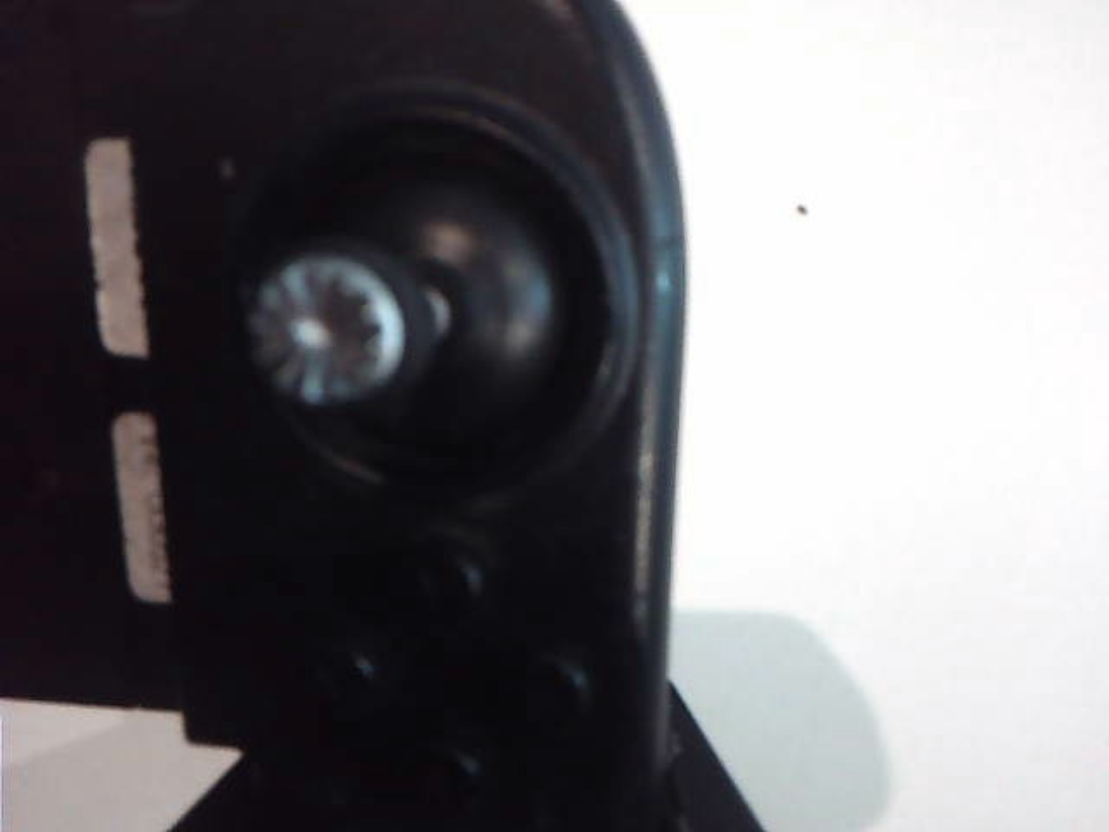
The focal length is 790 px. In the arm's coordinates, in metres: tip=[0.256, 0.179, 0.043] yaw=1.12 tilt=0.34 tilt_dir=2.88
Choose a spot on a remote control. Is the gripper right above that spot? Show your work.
Remote control: at (418, 435)
Where the gripper would land: (490, 720)
Gap right in the image: about -0.003 m
Gap up in the image: about 0.040 m
Image right, in the arm's axes = (cos(yaw), sin(yaw)) = (cos(1.12), sin(1.12)) = (0.436, 0.900)
Image up, in the arm's axes = (-sin(yaw), cos(yaw)) = (-0.900, 0.436)
Move = gap right * image right + gap up * image up = -0.003 * (0.436, 0.900) + 0.040 * (-0.900, 0.436) = (-0.037, 0.015) m
New position = tip + move = (0.256, 0.179) + (-0.037, 0.015) = (0.219, 0.194) m
Distance to move = sqrt((-0.037)^2 + 0.015^2) = 0.040 m
Lined up (within 0.02 m)? 0.040 >= 0.02, so no
